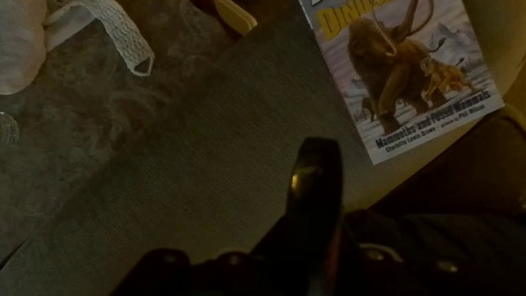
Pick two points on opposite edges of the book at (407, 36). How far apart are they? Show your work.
Physical size ≈ 15.4 cm
Endpoints: (330, 71), (465, 11)
Size in the image = sqrt((465 - 330)^2 + (71 - 11)^2) = 148 px
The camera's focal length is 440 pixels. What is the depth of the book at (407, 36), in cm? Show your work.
Distance = focal length * physical size / size in the image = 440 * 15.4 / 148 = 45.8 cm
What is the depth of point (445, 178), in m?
0.696
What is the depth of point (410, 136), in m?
0.484
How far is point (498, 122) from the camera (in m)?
0.675
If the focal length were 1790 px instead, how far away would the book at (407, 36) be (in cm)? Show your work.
Distance = focal length * physical size / size in the image = 1790 * 15.4 / 148 = 186.3 cm
